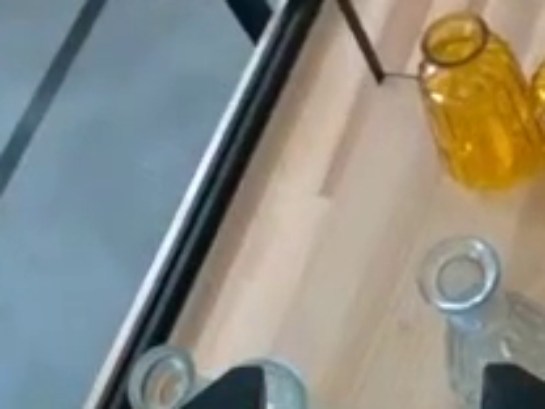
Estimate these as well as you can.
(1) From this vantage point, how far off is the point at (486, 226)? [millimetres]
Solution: 507 millimetres.
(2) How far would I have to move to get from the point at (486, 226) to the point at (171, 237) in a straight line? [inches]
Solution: 9.8 inches.
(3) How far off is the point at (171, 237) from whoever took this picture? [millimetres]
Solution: 648 millimetres.
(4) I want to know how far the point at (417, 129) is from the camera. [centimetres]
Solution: 56.3 centimetres.
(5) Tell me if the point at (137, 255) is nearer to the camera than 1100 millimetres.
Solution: No.
